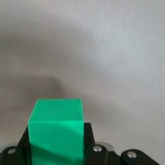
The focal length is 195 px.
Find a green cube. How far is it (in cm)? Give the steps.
Location: (56, 134)
Opposite edges: (28, 132), (83, 132)
Apparent size = 83 - 28 = 55 px
Real size: about 3.5 cm
Depth = focal length * real size / apparent size = 195 * 3.5 / 55 = 12.4 cm
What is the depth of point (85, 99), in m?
0.214
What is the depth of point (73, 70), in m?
0.209
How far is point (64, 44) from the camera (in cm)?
20.6
